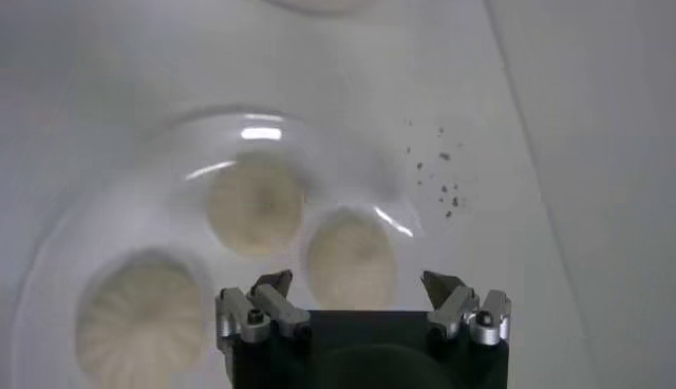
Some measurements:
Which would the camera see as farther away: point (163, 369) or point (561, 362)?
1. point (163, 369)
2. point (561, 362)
2

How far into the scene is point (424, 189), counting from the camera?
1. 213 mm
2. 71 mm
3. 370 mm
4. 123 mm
3

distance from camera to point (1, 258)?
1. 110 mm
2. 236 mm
2

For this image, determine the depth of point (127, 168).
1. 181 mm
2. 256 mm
2

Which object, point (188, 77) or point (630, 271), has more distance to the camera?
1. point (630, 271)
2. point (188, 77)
1

